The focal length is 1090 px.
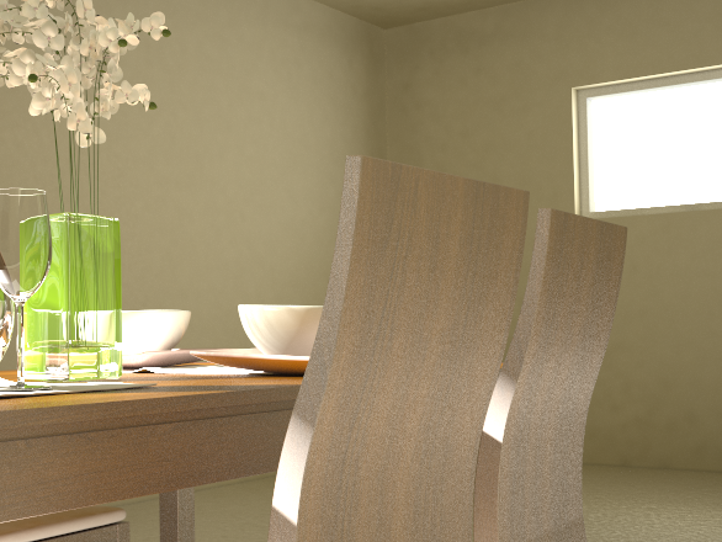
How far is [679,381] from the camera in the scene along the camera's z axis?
661cm

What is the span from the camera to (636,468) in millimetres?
6679

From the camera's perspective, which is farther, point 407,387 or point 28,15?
point 28,15

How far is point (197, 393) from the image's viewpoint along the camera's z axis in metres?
1.22

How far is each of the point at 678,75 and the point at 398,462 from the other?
609 cm

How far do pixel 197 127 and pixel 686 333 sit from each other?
3.12 meters

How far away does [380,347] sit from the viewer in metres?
1.06

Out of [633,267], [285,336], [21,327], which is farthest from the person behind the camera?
[633,267]

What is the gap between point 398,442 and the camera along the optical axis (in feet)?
3.76

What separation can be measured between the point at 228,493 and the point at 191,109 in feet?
6.93

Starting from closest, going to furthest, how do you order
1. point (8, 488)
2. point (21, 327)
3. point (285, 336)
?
point (8, 488) < point (21, 327) < point (285, 336)

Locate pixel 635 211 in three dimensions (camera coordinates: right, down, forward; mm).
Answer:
(1691, -368, 6895)

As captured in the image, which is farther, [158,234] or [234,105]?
[234,105]

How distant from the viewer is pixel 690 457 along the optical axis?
6565 mm

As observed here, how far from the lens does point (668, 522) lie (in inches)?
190

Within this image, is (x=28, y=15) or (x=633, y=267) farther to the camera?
(x=633, y=267)

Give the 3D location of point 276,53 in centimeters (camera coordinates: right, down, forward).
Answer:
(-52, -133, 671)

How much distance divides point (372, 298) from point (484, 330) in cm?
25

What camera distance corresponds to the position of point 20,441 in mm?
998

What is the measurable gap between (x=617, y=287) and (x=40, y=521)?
126 centimetres

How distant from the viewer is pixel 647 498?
5524mm

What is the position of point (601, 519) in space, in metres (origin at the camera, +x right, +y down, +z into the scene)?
(1.07, 1.11, 4.93)

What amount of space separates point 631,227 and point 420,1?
1.99 meters
